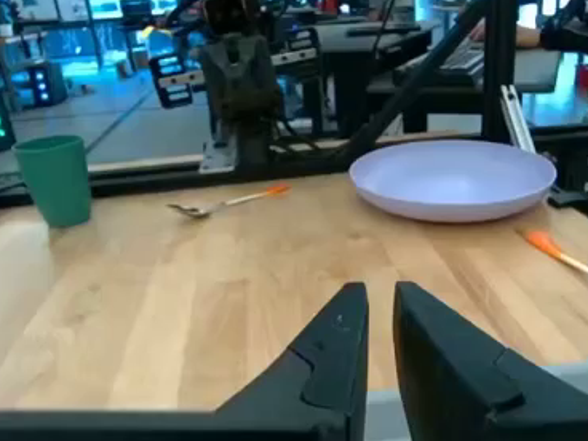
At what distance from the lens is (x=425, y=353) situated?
0.08 m

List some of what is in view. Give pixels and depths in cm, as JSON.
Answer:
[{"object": "spoon", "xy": [227, 203], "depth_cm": 70.0}]

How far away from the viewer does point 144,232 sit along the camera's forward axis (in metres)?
0.63

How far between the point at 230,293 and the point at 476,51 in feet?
2.48

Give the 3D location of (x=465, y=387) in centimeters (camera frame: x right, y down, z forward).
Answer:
(2.2, 2.1, 6.3)

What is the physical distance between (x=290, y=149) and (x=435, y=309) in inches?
28.41

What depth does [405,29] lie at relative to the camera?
1198 millimetres

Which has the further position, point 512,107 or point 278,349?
point 512,107

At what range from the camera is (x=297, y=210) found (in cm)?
65.4

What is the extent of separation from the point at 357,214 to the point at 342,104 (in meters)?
0.56

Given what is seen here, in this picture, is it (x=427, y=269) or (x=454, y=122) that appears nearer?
(x=427, y=269)

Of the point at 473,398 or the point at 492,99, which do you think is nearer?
the point at 473,398

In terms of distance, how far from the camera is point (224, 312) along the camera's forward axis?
1.482 feet

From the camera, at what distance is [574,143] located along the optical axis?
78.3cm

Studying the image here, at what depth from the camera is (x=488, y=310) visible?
0.41m

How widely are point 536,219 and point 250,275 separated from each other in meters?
0.32

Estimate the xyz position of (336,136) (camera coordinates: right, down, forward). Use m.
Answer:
(0.078, -0.151, 0.935)

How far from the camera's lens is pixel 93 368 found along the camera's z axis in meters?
0.40
